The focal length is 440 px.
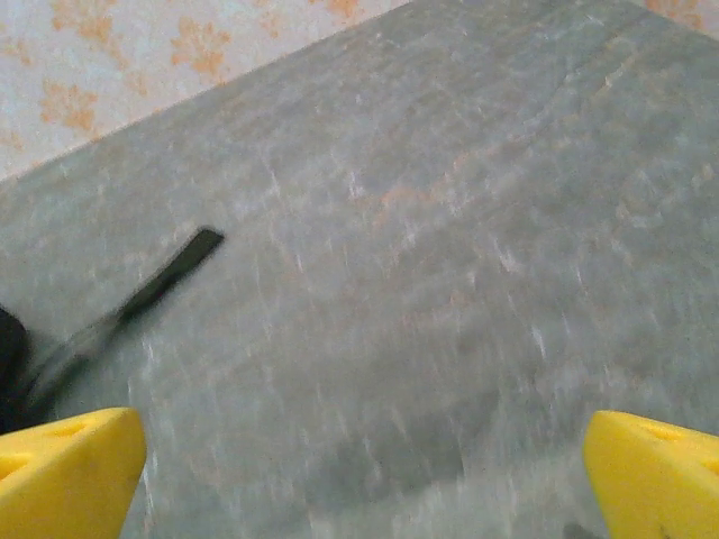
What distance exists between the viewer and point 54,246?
1.090 feet

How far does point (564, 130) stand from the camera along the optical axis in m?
0.240

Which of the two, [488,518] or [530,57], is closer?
[488,518]

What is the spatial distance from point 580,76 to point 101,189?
1.222ft

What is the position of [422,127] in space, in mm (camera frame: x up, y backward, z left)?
(89, -283, -38)

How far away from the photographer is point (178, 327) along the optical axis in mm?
235

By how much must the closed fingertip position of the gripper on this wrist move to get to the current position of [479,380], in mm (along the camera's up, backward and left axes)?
(-8, -74, -43)

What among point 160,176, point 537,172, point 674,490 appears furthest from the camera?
point 160,176

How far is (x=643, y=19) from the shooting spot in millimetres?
285

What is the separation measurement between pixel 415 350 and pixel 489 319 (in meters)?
0.033

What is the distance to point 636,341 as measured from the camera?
158 millimetres

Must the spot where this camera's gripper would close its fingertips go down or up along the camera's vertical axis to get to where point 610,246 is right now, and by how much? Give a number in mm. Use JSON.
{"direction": "up", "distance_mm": 43}

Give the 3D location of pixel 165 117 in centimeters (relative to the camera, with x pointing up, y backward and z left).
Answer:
(14.5, -42.7, 19.4)

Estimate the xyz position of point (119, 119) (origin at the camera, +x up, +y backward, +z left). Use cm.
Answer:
(14.8, -44.2, 24.8)

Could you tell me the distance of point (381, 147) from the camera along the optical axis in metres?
0.283

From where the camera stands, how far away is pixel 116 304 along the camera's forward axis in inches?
10.41

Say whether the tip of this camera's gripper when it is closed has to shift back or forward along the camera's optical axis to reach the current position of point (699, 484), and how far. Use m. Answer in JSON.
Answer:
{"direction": "back", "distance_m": 0.030}

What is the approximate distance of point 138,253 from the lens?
29.1cm

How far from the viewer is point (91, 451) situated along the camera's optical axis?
77 mm

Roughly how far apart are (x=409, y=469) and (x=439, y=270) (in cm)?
8.9

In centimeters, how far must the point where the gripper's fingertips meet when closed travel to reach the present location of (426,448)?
7.4

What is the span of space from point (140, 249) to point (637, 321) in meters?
0.286

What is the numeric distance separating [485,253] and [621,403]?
0.083m

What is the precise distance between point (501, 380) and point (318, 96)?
0.276 metres

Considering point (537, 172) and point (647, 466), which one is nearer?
point (647, 466)

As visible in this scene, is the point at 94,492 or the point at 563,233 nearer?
the point at 94,492

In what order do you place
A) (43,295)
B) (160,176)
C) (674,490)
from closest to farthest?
1. (674,490)
2. (43,295)
3. (160,176)
